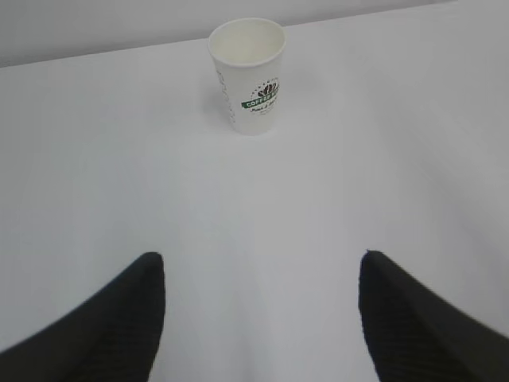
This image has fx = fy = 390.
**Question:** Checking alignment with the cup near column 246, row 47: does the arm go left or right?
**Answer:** Left.

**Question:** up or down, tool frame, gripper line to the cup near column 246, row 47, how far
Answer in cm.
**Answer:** Up 5.0 centimetres.

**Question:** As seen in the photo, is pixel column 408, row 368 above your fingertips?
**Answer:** Nope.

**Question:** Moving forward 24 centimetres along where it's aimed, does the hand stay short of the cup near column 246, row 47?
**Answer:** Yep.

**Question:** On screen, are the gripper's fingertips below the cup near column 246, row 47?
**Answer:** Yep.

